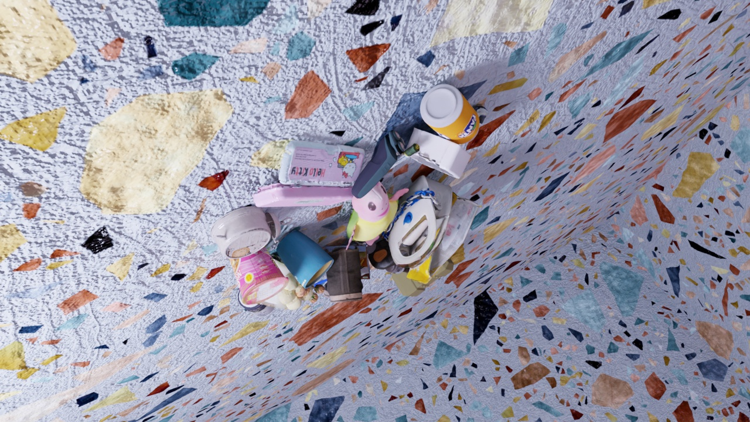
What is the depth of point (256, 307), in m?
1.244
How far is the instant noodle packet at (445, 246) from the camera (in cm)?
128.6
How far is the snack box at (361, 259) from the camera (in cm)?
137.7
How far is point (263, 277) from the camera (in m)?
1.006
